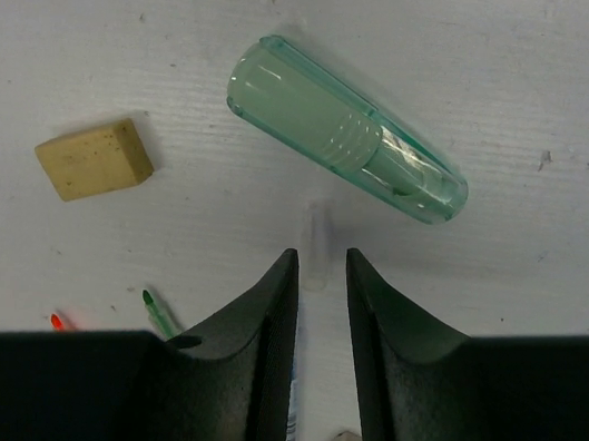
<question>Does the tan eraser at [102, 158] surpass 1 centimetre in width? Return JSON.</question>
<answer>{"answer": true}</answer>
